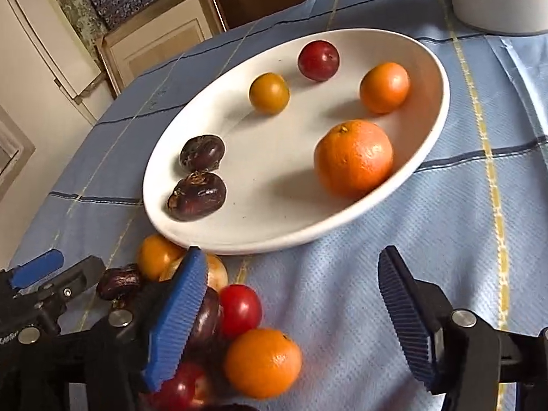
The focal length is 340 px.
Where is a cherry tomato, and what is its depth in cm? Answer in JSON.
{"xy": [187, 392], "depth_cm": 13.2}
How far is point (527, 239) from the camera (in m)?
0.145
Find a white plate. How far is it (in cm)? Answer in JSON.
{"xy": [278, 205], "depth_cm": 22.8}
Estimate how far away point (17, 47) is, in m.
0.950
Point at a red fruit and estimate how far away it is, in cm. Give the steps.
Location: (317, 60)
Opposite edges: (302, 49), (336, 72)
Size in pixels = sqrt((336 - 302)**2 + (72 - 49)**2) = 41 px
Real size ~ 3.8 cm
Distance = focal length * real size / size in pixels = 340 * 3.8 / 41 = 31.5 cm
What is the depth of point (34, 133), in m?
1.049
